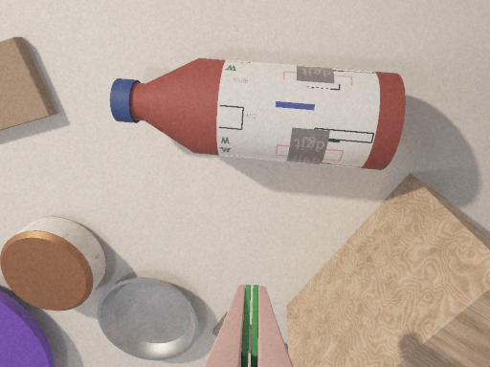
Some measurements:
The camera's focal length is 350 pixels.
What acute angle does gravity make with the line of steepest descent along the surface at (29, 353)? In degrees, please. 90
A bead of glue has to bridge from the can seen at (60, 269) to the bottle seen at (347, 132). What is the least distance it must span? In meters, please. 0.121
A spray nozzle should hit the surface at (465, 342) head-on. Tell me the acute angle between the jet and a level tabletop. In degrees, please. 90
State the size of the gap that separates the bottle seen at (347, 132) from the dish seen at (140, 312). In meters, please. 0.141
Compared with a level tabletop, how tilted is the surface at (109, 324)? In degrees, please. 58
